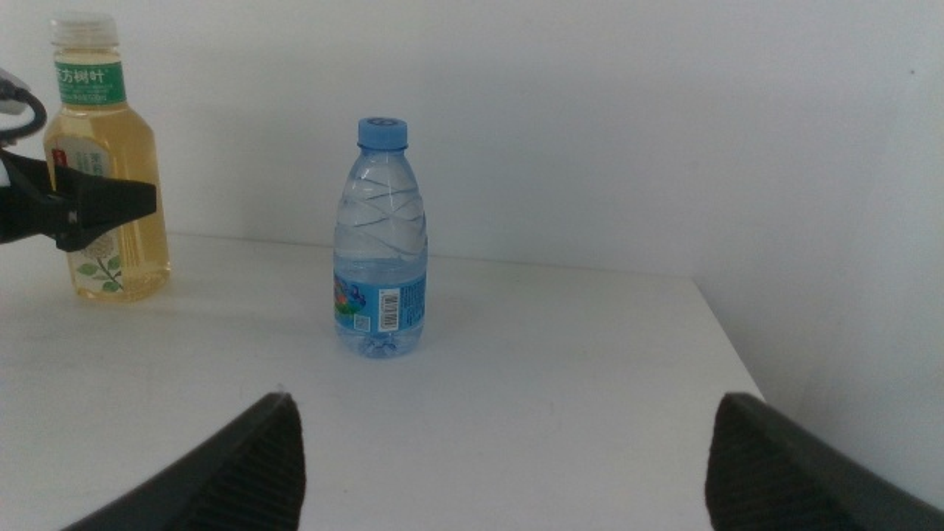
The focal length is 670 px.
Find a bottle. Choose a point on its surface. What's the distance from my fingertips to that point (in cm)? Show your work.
Where the fingertips would meet: at (509, 442), depth ≈ 11.9 cm
Bottle: at (381, 216), depth ≈ 43.9 cm
Ahead = object depth - fingertip depth = 43.9 - 11.9 = 32.0 cm
Right of the fingertips ≈ -6.6 cm
Down from the fingertips ≈ -6.3 cm
Distance = sqrt(ahead^2 + right^2 + down^2) = sqrt(32.0^2 + (-6.6)^2 + (-6.3)^2) = 33.3 cm
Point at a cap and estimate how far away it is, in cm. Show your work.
Location: (381, 132)
Opposite edges: (359, 133), (406, 133)
Apparent size = 406 - 359 = 47 px
Real size ≈ 3.0 cm
Depth = focal length * real size / apparent size = 670 * 3.0 / 47 = 42.8 cm
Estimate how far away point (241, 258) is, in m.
0.61
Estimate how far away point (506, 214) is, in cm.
64.3
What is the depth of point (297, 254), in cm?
63.4
